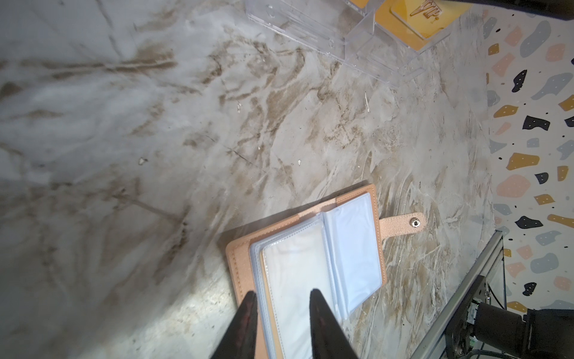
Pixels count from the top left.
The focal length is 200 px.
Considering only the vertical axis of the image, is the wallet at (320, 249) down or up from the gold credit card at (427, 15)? Down
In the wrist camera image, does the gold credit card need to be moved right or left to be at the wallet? Left
